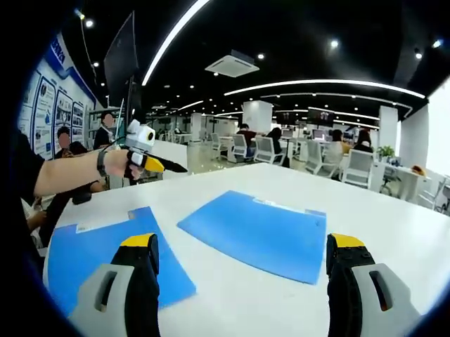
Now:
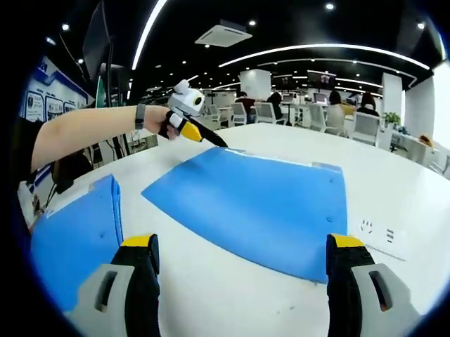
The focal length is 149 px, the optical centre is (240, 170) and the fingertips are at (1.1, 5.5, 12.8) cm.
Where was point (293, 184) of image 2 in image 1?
[289, 226]
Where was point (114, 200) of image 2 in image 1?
[154, 228]
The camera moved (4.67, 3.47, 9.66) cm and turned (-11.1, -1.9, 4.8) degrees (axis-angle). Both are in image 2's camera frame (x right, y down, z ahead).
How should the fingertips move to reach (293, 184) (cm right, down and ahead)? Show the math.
Match in image 1: (289, 226)
Lens distortion: small
Corrected for the turn = (289, 226) rotated by (11.1, 1.9, -4.8) degrees = (295, 191)
Disparity in y = 191 − 184 = 7 px, too small to triangulate
Estimated depth ≈ 22.8 cm
Right of the camera ≈ 8.6 cm
Down from the camera ≈ 2.2 cm
From the fingertips = (right, down, depth) − fingertips = (8.6, 2.2, 22.8) − (1.1, 5.5, 12.8) = (7.5, -3.3, 10.0) cm
Between the fingers? no
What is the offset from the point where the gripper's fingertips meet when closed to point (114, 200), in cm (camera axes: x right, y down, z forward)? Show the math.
Match in image 1: (154, 228)
Lens distortion: too large to triangulate
Estimated depth ≈ 17.6 cm
Right of the camera ≈ -20.6 cm
Down from the camera ≈ 5.0 cm
From the fingertips = (right, down, depth) − fingertips = (-20.6, 5.0, 17.6) − (1.1, 5.5, 12.8) = (-21.7, -0.5, 4.8) cm
Between the fingers? no
